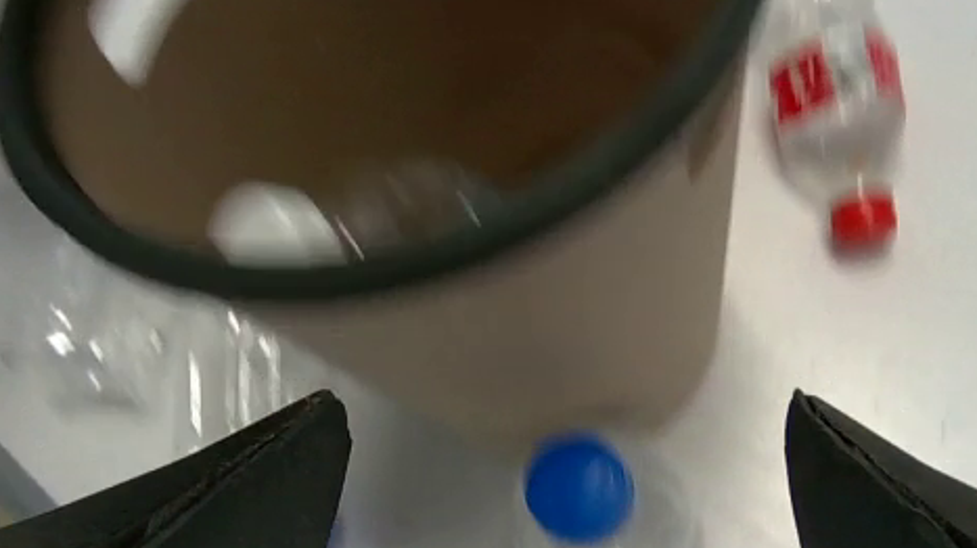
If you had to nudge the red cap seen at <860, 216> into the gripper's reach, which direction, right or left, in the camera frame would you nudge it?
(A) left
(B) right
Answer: A
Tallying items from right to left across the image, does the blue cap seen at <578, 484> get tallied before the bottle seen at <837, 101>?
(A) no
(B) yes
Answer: A
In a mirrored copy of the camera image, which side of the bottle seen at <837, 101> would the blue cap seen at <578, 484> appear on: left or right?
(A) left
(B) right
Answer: B
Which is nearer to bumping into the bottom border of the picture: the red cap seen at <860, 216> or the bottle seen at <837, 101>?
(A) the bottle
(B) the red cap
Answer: B
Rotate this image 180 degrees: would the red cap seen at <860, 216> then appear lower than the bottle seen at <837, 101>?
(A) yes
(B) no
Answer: B
